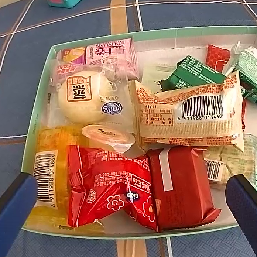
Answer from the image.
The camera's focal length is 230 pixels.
[request] What is the direct line distance between the spot at pixel (23, 242) and the beige-and-orange snack packet seen at (190, 112)? Give it in inches.
[reply] 7.9 inches
[request] the spot at pixel (23, 242) vs the spot at pixel (104, 196), which is further away
[reply] the spot at pixel (23, 242)
[request] So is the red flowered packet seen at (113, 188) further from the camera than 3 inches, would you say?
[reply] yes
[request] Guess how far the spot at pixel (233, 242) is from the lens. Give it in inches.
[reply] 6.6 inches
